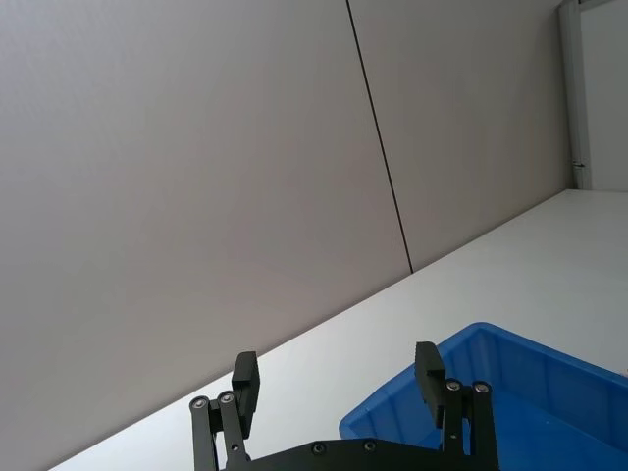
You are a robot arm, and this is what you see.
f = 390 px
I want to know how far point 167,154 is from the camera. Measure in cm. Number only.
46.6
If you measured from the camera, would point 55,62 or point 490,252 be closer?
point 55,62
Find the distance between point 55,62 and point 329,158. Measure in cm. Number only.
34.2
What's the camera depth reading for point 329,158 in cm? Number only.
56.2
